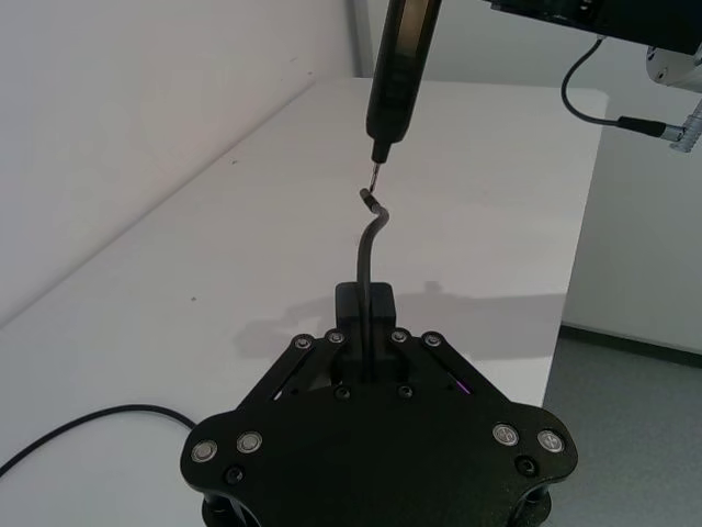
Which is further into the scene, the spot at <433, 247> or the spot at <226, 45>? -> spot at <226, 45>
Distance, the spot at <473, 157> to the spot at <18, 163> in cm? Leave out the unit. -> 50.3
Which has the lower depth value, the spot at <337, 471> or the spot at <18, 163>? -> spot at <337, 471>
If I drew a straight line from the spot at <534, 237> to the spot at <337, 471>, how long would it be in cm? Leave out the unit. -> 39.4
Kindly provide the distance between the spot at <294, 438> and the spot at <433, 247>. (in cm) Leave out the unit. -> 35.9
